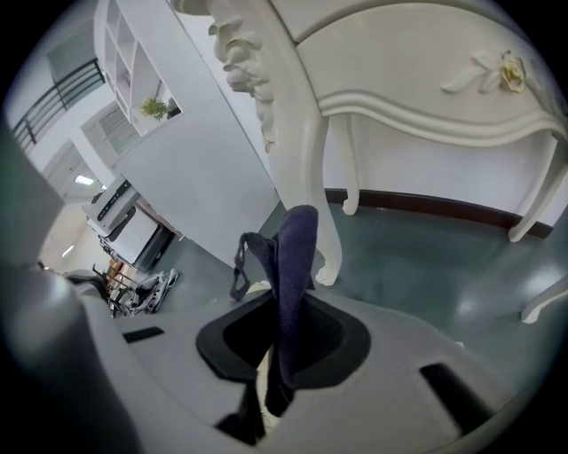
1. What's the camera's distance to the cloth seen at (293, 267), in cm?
8.7 centimetres
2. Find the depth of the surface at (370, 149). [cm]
44.6 centimetres
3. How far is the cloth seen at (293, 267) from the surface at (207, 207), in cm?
62.0 centimetres
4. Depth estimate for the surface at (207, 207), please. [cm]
57.2 centimetres
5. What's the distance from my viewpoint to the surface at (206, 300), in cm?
67.9 centimetres
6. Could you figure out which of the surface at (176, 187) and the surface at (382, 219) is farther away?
the surface at (382, 219)
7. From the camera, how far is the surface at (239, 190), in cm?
70.4 centimetres
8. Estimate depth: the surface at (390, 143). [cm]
38.5 centimetres
